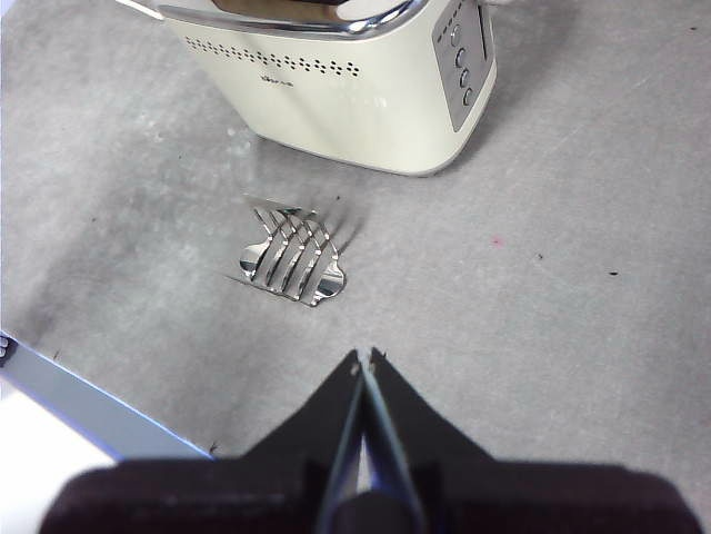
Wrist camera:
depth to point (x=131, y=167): 60.1 centimetres
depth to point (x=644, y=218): 39.1 centimetres
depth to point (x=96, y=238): 56.9 centimetres
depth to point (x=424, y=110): 38.0 centimetres
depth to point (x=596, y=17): 48.3 centimetres
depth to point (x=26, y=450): 48.5 centimetres
